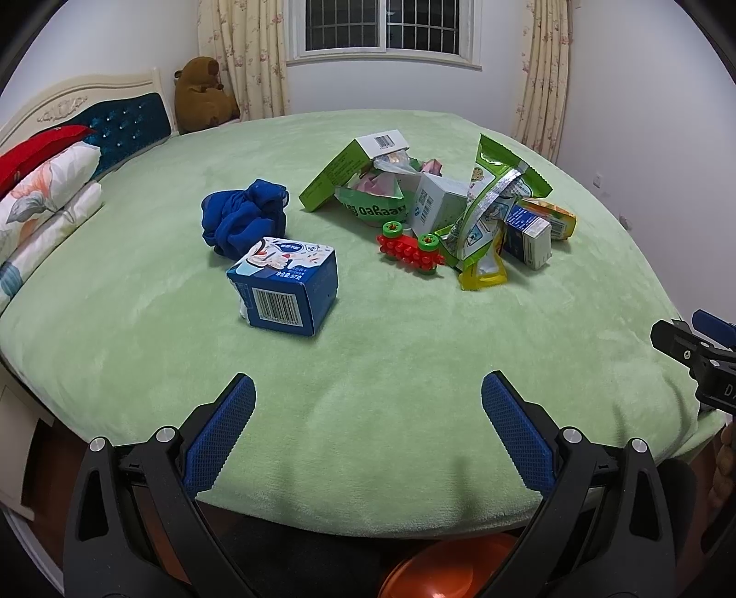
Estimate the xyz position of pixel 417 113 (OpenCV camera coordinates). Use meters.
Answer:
(0.236, -0.918, 1.179)

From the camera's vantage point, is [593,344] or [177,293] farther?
[177,293]

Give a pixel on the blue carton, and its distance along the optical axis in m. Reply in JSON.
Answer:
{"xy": [288, 285], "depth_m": 0.180}

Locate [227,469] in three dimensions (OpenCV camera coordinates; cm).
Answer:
(-9.0, 10.8, 13.7)

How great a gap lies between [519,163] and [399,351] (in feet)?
0.622

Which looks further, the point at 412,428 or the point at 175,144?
the point at 175,144

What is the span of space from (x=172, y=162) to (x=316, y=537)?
1.184 meters

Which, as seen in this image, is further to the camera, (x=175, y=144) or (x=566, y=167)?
(x=566, y=167)

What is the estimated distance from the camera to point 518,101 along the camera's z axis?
5.266 feet

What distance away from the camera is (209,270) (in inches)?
10.85

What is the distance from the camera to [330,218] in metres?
0.353

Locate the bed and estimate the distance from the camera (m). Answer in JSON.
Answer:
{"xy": [414, 350], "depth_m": 0.198}

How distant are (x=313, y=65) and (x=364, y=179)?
2203 mm

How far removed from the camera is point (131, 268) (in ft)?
0.953

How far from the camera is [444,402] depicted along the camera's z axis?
0.552 ft

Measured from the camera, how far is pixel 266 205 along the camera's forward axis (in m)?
0.274

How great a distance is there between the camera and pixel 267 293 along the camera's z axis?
19.0 cm

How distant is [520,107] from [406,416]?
2439mm

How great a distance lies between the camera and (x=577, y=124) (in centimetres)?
141.2
